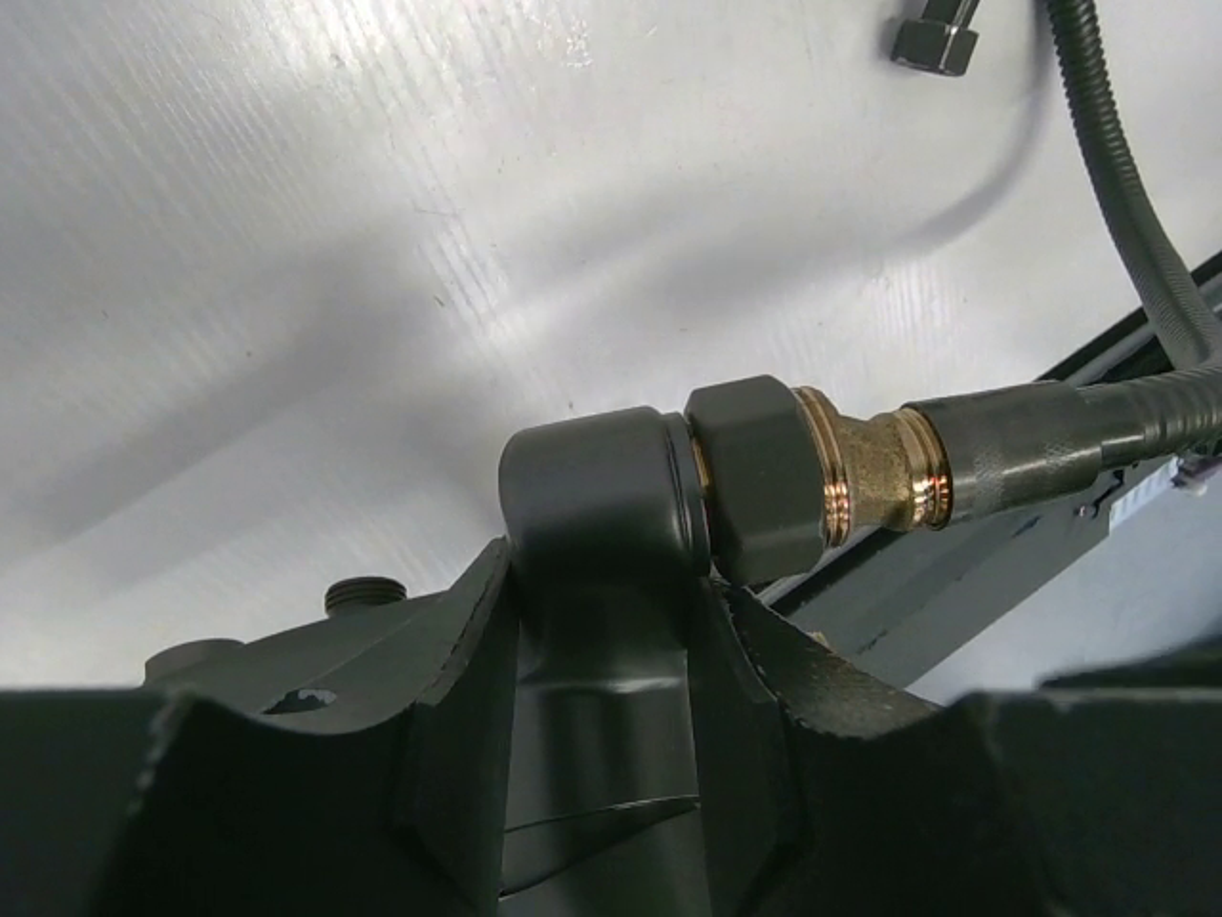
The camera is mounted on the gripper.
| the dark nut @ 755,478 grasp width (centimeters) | 1.8 |
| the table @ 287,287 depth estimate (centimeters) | 20.0 |
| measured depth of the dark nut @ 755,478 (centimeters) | 11.7 |
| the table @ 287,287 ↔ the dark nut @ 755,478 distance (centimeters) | 14.7 |
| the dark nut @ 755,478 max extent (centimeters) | 3.3 |
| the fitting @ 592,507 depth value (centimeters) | 11.7 |
